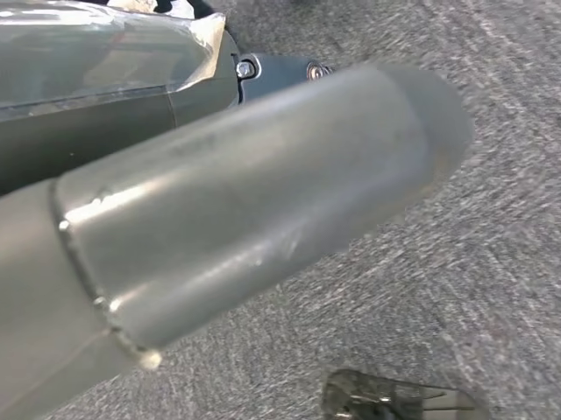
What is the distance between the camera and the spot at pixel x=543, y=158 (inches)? 21.3 in
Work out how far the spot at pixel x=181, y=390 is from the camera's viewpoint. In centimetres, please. 80.7 cm
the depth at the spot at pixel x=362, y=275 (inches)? 25.5 in
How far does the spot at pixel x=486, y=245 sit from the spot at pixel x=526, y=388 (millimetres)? 209 mm
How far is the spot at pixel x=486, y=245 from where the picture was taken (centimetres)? 56.2 cm
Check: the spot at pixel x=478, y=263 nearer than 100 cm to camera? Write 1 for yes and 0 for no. 1
